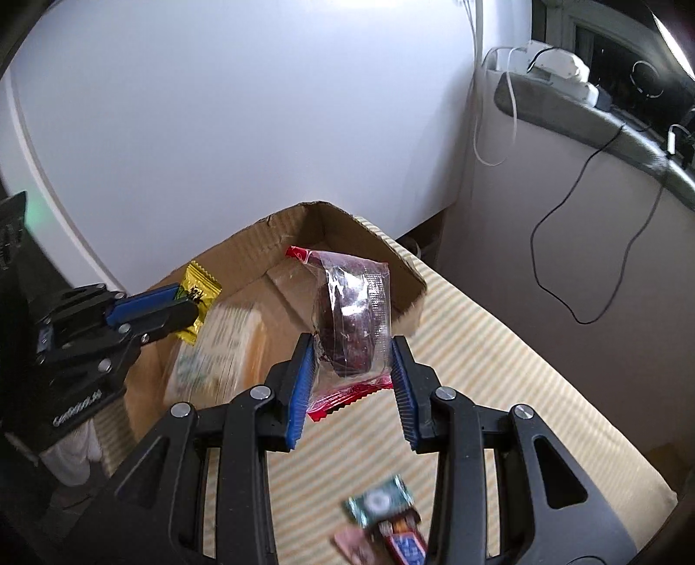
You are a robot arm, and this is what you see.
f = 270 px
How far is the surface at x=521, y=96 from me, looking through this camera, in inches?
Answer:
12.0in
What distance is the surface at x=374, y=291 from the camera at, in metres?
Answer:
0.112m
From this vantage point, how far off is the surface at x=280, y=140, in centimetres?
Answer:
25.2cm
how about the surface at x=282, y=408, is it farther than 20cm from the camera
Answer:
no
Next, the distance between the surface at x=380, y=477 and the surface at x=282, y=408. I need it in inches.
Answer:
5.8in
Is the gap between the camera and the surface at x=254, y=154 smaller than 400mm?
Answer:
yes
